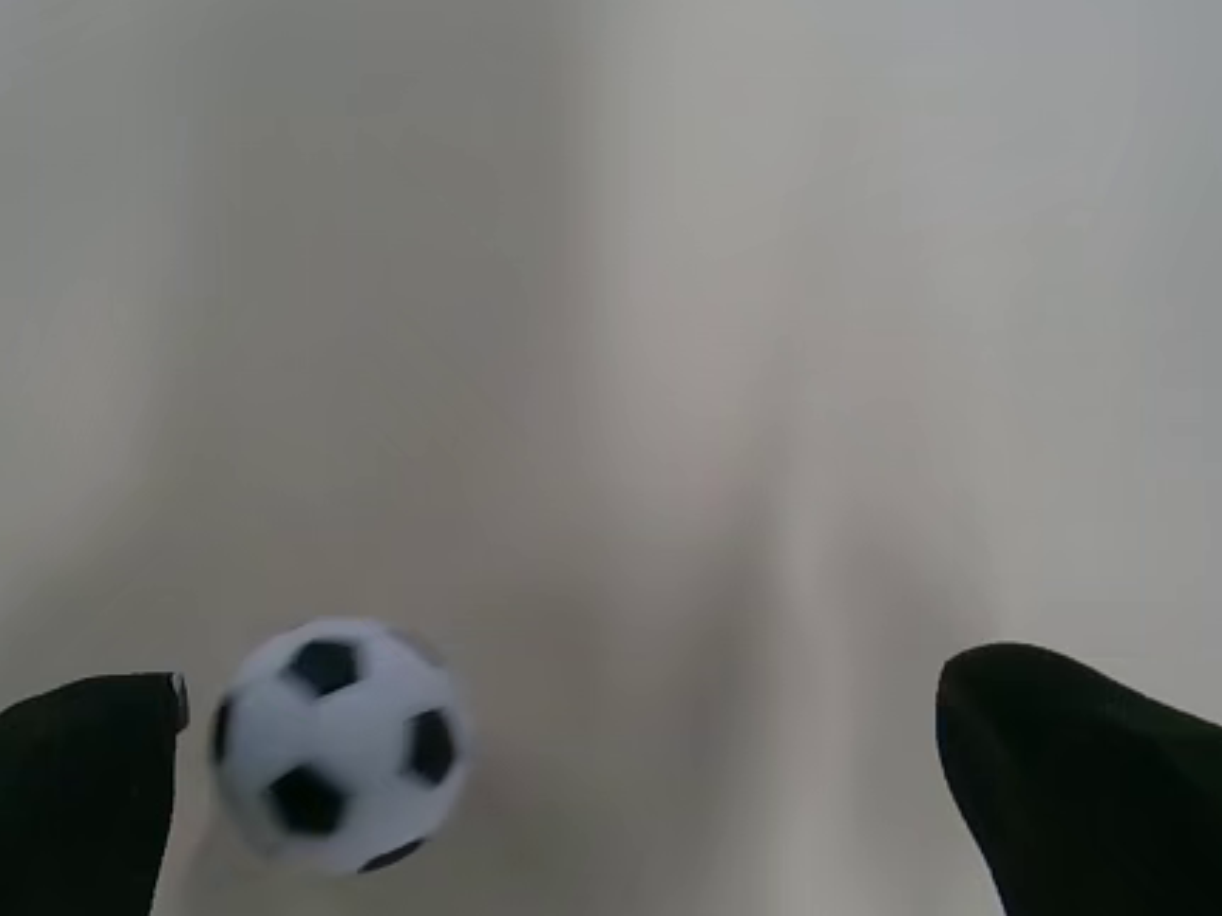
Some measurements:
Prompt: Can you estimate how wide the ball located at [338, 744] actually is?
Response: around 2.2 cm

